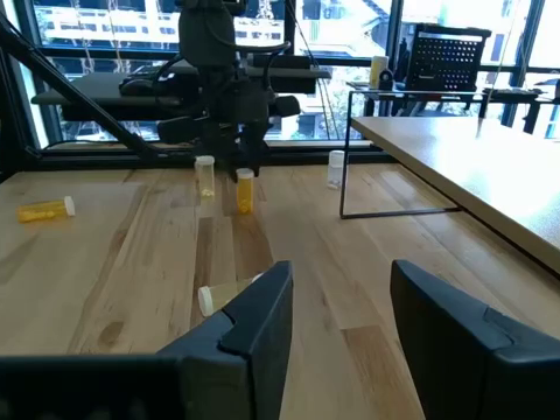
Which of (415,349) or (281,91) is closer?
(415,349)

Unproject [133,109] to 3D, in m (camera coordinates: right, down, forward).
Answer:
(-0.379, -0.263, 1.018)

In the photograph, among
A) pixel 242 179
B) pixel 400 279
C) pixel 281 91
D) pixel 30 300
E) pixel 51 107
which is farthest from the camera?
pixel 281 91

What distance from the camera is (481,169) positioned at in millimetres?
300

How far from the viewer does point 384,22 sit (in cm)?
334.5

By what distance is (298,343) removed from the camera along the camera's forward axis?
0.322 metres

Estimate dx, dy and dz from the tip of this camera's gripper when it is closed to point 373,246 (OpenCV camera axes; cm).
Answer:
(10.0, 2.8, 36.3)

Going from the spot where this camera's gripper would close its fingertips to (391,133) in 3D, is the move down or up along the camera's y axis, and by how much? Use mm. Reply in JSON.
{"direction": "up", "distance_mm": 104}

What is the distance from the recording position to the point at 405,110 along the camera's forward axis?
2.617 meters

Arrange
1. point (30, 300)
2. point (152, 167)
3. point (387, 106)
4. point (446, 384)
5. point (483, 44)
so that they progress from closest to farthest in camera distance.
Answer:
point (446, 384), point (30, 300), point (152, 167), point (483, 44), point (387, 106)

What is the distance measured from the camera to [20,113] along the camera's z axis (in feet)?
2.182

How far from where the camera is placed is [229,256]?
0.449 m

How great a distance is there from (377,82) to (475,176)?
93.23 inches

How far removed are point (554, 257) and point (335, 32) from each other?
143.25 inches

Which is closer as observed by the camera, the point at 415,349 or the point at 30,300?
the point at 415,349

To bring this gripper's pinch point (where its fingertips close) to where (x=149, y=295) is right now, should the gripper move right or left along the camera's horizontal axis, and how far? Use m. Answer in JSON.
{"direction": "left", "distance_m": 0.146}

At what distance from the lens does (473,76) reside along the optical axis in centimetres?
220.6

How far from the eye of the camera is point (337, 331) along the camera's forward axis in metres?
0.335

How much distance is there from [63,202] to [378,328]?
0.442 m

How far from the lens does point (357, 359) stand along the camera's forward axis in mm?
305

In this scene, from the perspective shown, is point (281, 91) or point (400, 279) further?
point (281, 91)

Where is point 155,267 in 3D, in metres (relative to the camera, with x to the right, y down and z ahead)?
(-0.134, 0.063, 0.424)

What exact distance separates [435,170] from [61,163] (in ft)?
2.139

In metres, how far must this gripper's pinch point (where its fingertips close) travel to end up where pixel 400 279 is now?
0.018

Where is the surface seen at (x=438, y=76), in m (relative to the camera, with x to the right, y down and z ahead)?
(0.952, -0.804, 2.194)

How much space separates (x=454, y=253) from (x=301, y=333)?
0.242 metres

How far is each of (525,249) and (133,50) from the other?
3633 millimetres
